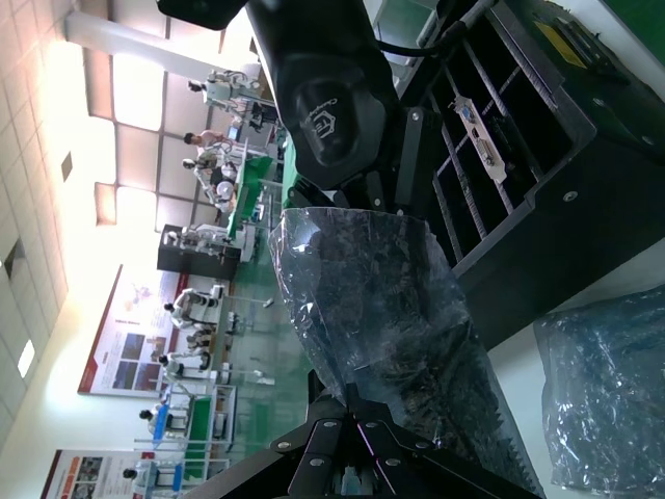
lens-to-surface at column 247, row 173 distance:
5.3 m.
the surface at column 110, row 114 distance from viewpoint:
6.6 m.
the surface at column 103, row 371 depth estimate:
7.0 m.
